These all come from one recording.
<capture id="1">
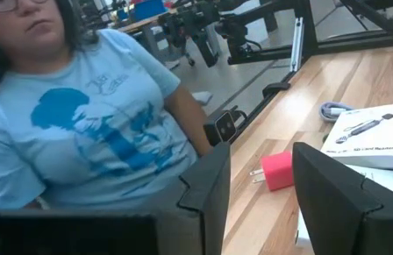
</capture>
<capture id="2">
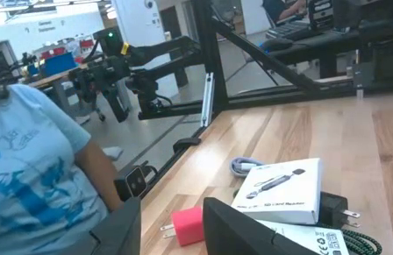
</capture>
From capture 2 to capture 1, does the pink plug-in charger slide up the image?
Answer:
yes
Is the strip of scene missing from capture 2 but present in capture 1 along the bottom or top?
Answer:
bottom
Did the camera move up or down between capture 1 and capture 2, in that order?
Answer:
up
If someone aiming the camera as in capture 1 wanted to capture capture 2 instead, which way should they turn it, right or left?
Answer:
right
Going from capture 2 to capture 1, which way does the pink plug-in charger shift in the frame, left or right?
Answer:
right
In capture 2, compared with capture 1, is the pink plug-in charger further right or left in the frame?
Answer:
left
